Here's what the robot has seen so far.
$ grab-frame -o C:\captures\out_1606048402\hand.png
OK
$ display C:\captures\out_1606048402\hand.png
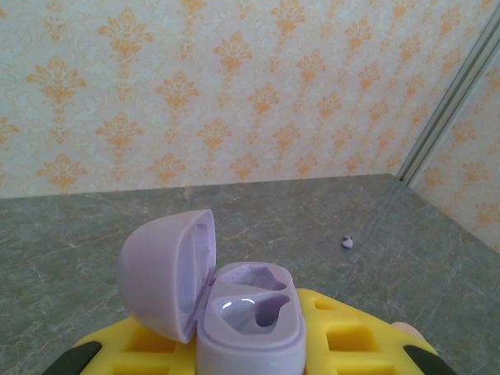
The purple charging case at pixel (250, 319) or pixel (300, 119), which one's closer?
the purple charging case at pixel (250, 319)
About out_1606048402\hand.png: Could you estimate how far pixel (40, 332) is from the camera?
~11.4 inches
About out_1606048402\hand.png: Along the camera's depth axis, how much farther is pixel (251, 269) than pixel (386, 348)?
~1.0 inches
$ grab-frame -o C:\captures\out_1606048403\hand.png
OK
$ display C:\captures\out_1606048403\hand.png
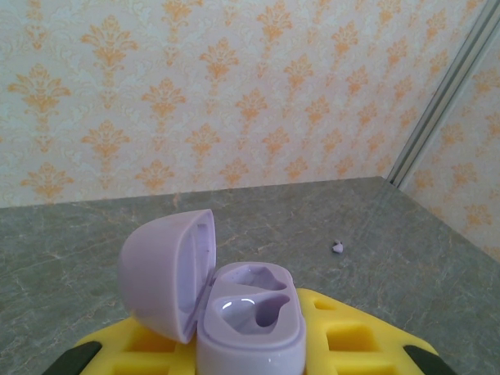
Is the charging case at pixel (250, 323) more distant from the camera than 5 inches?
no
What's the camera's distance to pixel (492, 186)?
~26.7 inches
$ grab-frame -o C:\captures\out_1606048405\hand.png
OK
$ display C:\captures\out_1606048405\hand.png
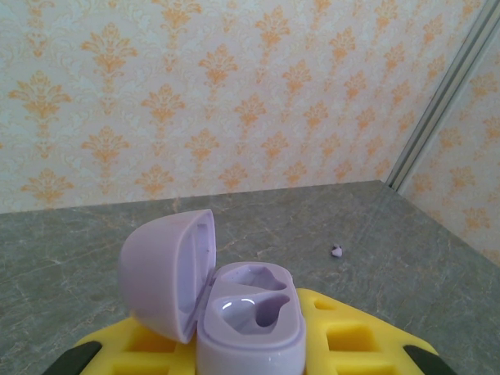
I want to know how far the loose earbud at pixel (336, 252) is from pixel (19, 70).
~19.0 inches
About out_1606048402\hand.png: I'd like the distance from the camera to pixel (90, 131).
~16.4 inches
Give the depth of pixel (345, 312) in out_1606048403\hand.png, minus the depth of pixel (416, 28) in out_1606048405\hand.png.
-20.4 inches
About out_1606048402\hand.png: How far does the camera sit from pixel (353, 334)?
~2.7 inches
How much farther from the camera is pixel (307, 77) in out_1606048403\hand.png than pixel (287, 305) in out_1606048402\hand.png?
18.4 inches
